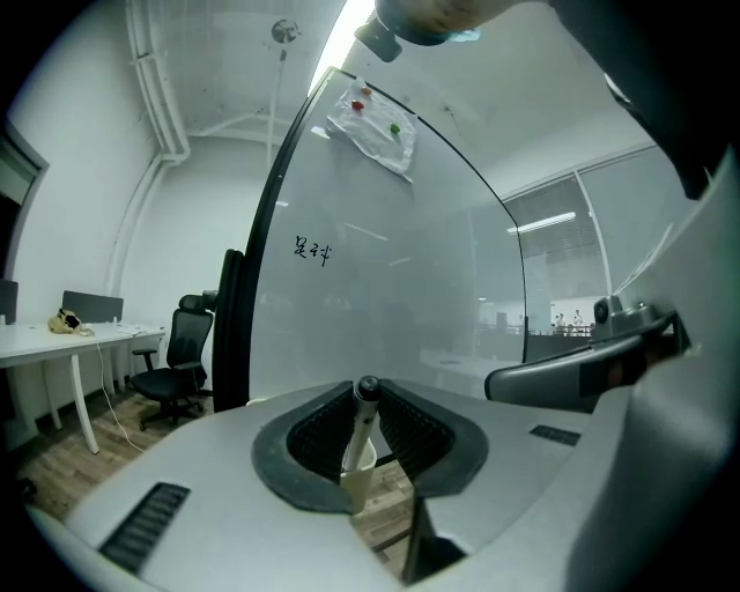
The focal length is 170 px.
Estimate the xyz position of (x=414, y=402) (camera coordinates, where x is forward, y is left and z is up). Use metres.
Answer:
(0.073, -0.022, -0.050)

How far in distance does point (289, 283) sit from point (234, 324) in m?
0.076

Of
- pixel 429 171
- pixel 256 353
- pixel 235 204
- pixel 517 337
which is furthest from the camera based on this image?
pixel 235 204

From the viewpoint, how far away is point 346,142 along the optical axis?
0.247 m

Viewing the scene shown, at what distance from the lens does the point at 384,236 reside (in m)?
0.275

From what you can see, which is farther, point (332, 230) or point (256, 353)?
point (332, 230)

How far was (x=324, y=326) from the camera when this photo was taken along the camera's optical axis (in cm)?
21.4

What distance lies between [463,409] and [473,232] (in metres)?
0.540

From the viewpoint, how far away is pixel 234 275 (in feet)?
0.513

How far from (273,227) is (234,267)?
6.7cm

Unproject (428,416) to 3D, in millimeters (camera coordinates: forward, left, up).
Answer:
(61, -25, -50)

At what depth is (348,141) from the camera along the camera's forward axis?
0.818 feet

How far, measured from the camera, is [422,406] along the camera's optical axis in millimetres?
69

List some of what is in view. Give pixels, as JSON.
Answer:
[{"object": "whiteboard marker", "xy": [361, 431]}]

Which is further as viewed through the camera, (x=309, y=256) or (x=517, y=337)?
(x=517, y=337)

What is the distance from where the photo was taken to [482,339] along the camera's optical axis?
1.460 feet

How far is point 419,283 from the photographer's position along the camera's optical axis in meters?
0.309

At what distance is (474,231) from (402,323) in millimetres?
401
